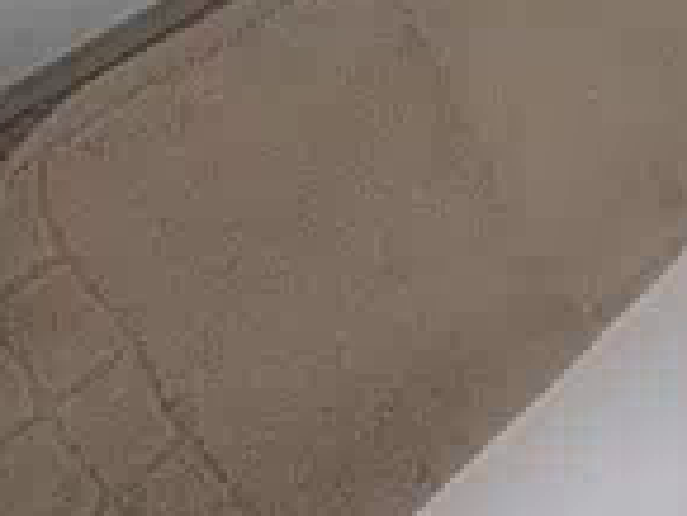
Measure the straight-line distance from the spot at pixel (367, 172) to the spot at pixel (589, 253). Answer in metres. Tell me briefly. -> 0.098 meters
From the camera, how far is the spot at pixel (442, 480)? Answer in metres. Tell me briefly. -> Depth: 0.324 meters.
If you stretched a string from the spot at pixel (386, 357) straight to the spot at pixel (291, 366), how long would it be? Answer in metres. Tell me briefly. -> I get 0.035 meters.
